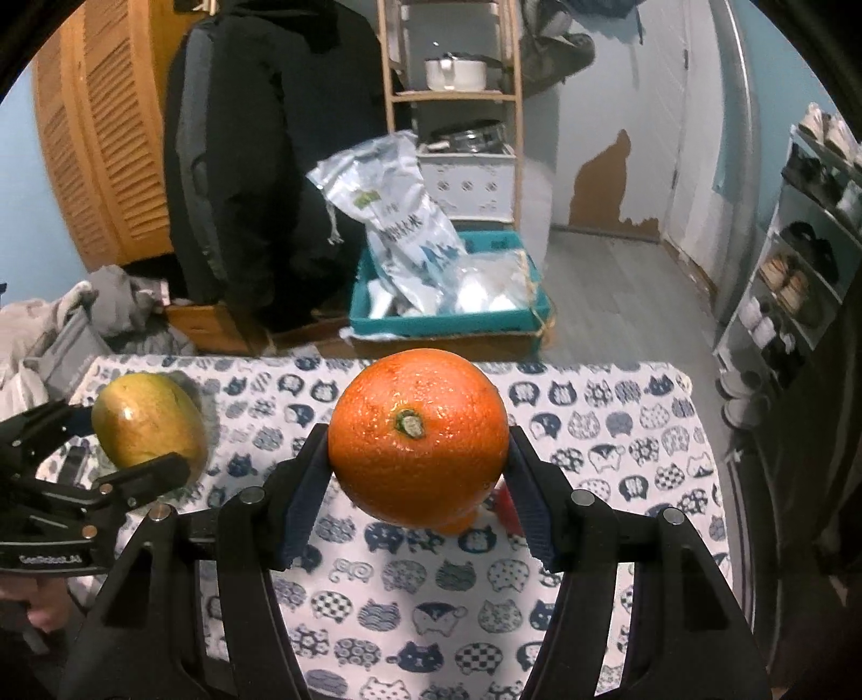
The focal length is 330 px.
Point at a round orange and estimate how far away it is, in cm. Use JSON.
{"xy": [420, 426], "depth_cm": 8.8}
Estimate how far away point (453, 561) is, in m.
0.278
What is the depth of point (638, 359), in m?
0.894
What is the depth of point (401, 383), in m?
0.097
